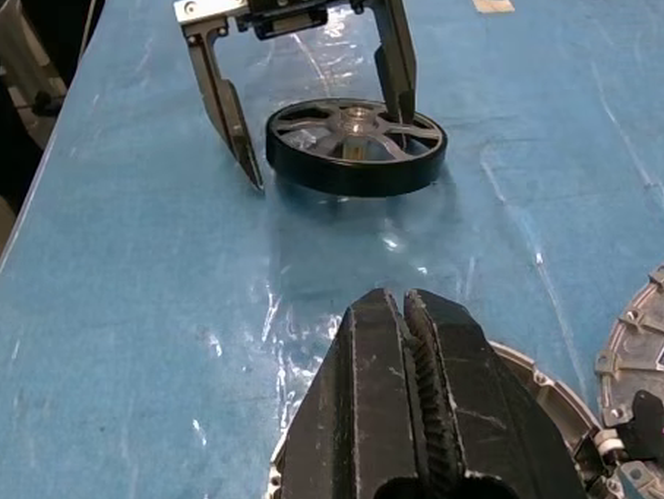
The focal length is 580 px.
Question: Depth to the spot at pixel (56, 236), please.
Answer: 0.272 m

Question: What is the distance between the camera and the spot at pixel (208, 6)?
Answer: 0.235 m

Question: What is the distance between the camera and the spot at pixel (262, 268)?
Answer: 0.249 m

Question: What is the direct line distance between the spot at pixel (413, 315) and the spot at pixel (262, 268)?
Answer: 0.166 m

